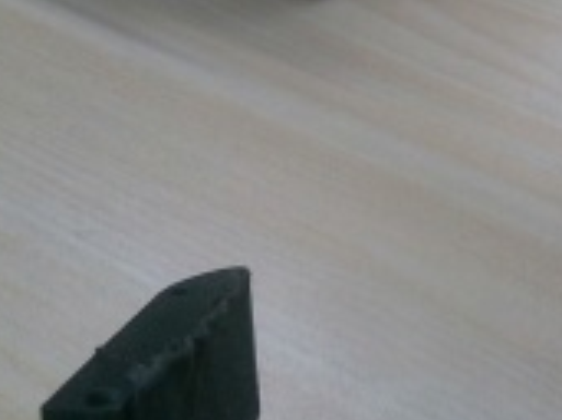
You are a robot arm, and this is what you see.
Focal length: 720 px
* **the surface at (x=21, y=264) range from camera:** 16.5cm
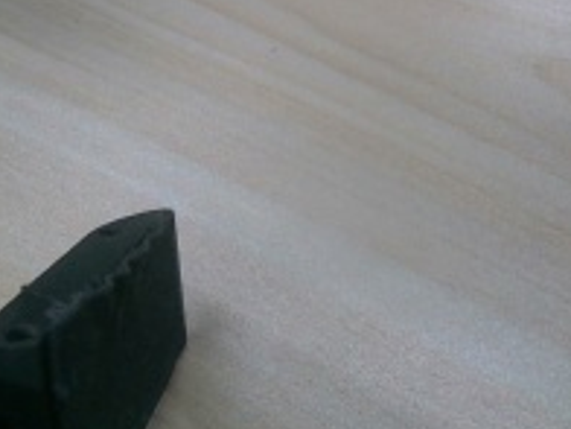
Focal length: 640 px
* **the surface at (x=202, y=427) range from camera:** 10.0cm
